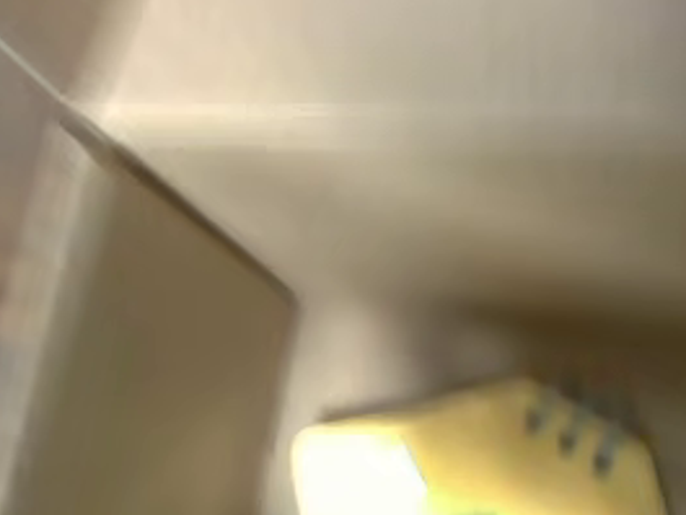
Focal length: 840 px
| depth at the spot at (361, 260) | 18.7 centimetres |
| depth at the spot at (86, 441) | 13.9 centimetres |
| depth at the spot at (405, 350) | 21.7 centimetres |
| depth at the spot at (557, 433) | 19.0 centimetres |
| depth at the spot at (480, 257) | 17.3 centimetres |
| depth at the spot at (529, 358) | 20.6 centimetres |
